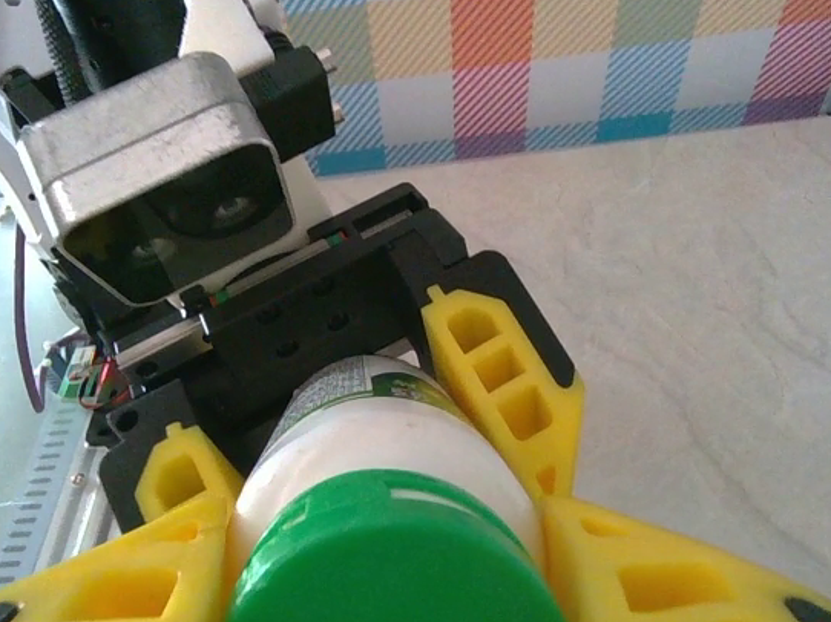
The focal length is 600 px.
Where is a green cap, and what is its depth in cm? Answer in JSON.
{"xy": [385, 575], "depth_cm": 5.8}
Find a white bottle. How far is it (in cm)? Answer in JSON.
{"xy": [368, 411], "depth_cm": 8.6}
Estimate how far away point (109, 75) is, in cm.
17.1
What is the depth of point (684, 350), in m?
0.47
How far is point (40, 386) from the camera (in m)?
0.54
